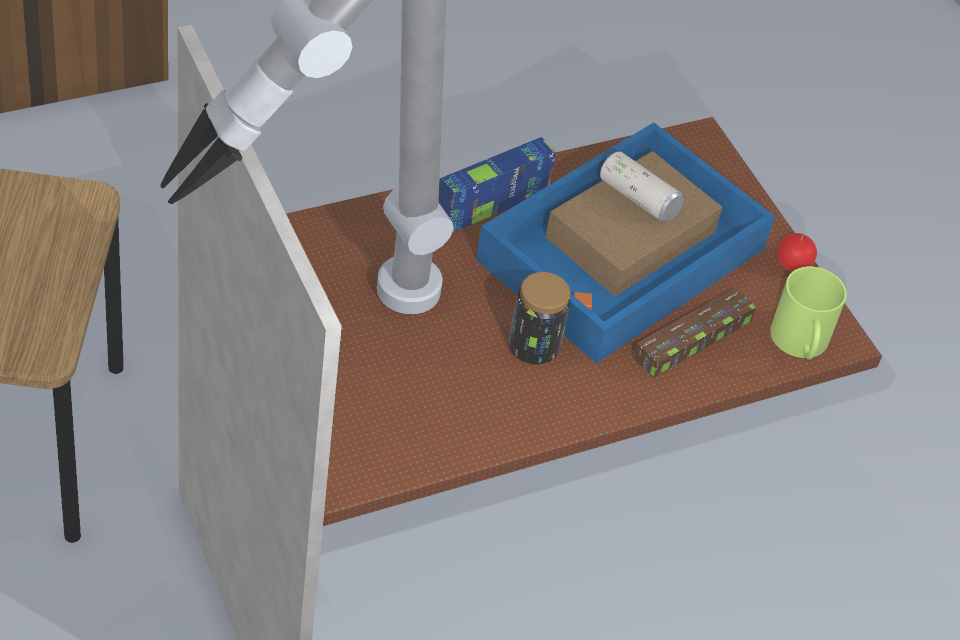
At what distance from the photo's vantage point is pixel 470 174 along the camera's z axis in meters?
2.956

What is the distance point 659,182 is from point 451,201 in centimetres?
31.8

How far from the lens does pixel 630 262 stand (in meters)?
2.911

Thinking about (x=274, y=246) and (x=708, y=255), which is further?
(x=708, y=255)

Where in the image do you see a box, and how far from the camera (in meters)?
[629,230], 2.955 meters

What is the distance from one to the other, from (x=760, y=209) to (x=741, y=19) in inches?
62.12

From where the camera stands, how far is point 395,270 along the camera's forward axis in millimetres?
2847

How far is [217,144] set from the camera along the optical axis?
2.434 m

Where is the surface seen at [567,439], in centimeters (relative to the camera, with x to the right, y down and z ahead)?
(12.4, 16.9, 275.4)

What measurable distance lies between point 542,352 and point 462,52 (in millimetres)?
1615

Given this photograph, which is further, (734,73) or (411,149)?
(734,73)

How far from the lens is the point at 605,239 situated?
9.633 feet

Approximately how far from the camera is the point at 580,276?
2.961 m

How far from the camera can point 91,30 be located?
3.932 m

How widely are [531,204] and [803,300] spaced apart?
437 mm

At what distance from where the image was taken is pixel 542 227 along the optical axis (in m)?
3.020

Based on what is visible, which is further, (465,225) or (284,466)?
(465,225)

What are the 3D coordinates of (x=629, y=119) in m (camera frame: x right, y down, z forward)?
(0.324, -0.434, 4.209)
